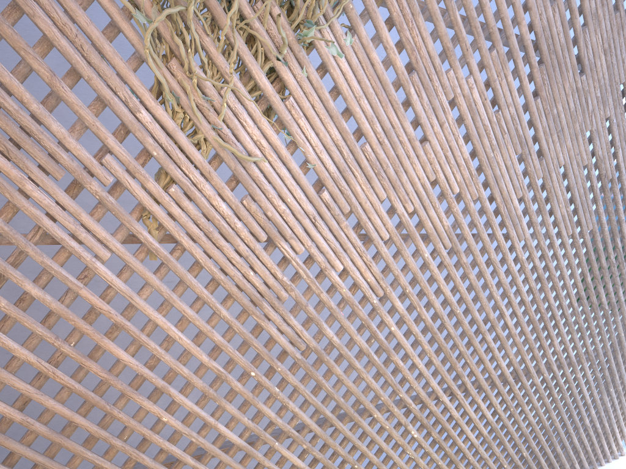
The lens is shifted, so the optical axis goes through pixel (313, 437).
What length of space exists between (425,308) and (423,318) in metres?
0.10

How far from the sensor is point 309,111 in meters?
1.62

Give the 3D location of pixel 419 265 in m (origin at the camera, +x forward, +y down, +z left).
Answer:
(3.72, -1.26, -0.79)

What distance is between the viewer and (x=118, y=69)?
4.23 ft

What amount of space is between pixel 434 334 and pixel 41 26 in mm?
1731

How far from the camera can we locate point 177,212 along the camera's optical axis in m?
1.48

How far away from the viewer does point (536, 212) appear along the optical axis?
255cm

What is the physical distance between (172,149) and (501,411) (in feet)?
7.09

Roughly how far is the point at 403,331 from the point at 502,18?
2.09 metres

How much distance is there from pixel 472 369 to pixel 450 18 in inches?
56.6

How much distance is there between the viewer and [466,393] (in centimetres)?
273

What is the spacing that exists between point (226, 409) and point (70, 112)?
1796 millimetres

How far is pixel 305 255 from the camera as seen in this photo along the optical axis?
3262 millimetres

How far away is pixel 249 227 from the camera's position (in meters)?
1.64

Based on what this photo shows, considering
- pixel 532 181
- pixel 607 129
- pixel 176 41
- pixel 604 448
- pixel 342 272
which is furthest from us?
pixel 604 448

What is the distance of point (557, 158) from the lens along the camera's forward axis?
2417mm

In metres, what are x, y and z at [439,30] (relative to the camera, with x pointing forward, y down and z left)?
(1.80, -1.45, -0.45)

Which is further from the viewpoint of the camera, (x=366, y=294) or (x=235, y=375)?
(x=235, y=375)

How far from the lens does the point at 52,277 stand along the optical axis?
4.63 feet

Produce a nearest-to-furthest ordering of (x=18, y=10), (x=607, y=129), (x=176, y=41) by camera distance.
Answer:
(x=18, y=10)
(x=176, y=41)
(x=607, y=129)

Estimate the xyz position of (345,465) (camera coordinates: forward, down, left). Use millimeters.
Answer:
(2350, 133, -153)

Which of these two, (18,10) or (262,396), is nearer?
(18,10)
